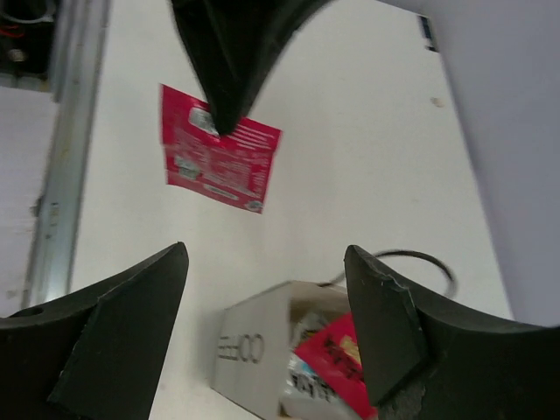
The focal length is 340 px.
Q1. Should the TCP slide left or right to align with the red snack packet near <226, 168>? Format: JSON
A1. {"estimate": "left"}

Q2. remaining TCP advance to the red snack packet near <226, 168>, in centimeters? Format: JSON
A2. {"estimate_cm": 10.8}

